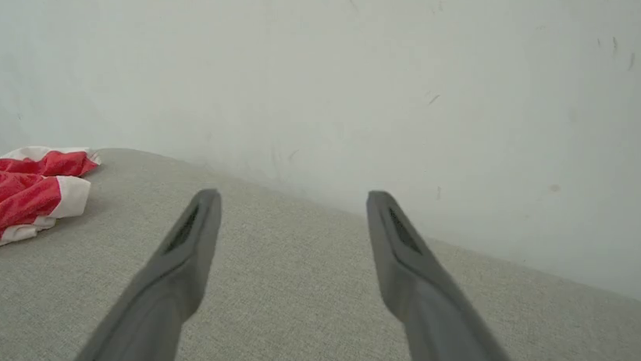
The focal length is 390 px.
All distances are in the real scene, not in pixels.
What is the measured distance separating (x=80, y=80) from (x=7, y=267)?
0.582m

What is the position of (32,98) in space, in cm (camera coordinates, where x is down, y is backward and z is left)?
(-20.1, -89.0, 71.6)

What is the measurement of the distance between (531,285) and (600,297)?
0.062 meters

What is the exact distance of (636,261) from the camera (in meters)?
0.443

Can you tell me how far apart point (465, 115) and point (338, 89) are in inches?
6.38

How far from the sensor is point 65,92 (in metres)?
0.815

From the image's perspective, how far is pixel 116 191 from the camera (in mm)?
452

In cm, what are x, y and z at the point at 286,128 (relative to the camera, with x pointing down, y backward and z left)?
(-7.9, -58.4, 5.3)

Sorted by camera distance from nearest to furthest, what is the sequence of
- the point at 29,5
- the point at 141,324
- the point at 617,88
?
the point at 141,324
the point at 617,88
the point at 29,5

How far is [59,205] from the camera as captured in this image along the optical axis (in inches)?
14.69

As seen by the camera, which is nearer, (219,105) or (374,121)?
(374,121)

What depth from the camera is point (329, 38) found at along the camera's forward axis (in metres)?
0.483

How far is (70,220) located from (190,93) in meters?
0.320

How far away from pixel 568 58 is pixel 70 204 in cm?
52.4

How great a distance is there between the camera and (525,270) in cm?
39.3

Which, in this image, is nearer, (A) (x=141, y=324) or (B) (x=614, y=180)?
(A) (x=141, y=324)

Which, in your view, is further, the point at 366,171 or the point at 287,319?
the point at 366,171

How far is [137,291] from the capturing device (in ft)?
0.245

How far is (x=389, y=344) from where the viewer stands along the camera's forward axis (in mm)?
292

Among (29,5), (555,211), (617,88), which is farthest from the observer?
(29,5)

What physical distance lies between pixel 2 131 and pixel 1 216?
0.946 meters

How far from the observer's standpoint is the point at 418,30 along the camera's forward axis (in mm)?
432

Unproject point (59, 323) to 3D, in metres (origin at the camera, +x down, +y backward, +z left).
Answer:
(0.108, -0.281, 0.196)
